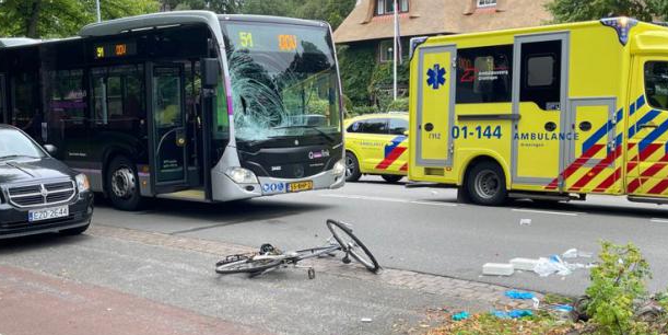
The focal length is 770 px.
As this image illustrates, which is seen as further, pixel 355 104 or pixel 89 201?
pixel 355 104

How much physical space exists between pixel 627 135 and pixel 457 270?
16.3ft

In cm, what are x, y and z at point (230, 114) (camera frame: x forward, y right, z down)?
(1171, -159, -81)

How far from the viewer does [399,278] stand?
783 cm

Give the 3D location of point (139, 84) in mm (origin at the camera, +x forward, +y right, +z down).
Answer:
(13012, -3315, -1406)

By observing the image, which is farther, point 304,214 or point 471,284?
point 304,214

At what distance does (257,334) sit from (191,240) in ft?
15.2

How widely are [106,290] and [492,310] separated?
146 inches

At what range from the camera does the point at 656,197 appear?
1160cm

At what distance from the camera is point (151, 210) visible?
13.6m

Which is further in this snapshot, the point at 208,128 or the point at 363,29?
the point at 363,29

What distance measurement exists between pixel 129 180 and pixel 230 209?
1.84 m

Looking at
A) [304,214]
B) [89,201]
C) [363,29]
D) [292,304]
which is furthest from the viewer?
[363,29]

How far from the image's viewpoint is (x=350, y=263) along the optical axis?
838cm

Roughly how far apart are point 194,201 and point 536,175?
6.42m

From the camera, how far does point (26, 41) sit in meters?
15.7

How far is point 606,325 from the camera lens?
181 inches

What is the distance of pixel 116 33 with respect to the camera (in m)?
13.3

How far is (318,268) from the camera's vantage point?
27.0 feet

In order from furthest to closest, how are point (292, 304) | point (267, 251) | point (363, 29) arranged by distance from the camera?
point (363, 29)
point (267, 251)
point (292, 304)

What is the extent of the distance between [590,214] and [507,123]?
6.54 ft

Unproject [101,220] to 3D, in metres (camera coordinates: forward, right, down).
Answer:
(12.46, -3.81, 0.87)

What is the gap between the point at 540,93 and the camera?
12.6 m
